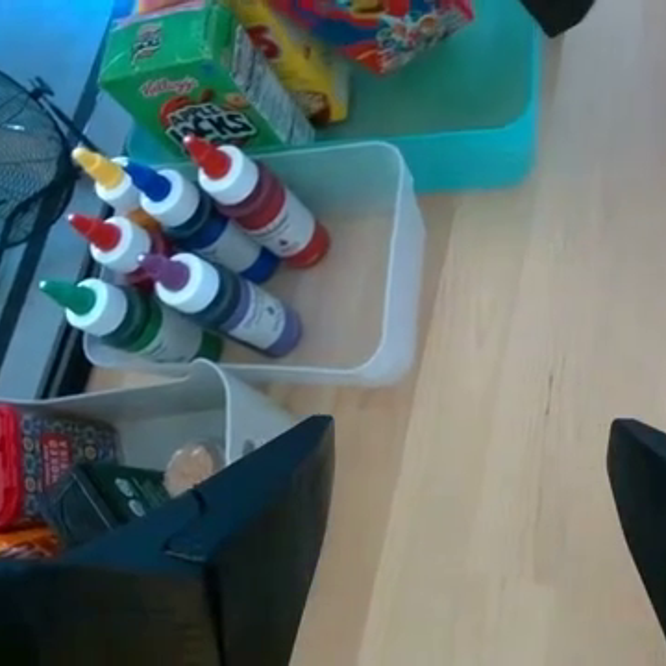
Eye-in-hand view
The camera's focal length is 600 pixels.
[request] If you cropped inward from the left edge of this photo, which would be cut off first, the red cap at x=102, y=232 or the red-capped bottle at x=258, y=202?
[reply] the red cap
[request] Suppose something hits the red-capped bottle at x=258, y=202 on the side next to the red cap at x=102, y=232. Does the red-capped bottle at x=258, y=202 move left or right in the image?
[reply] right
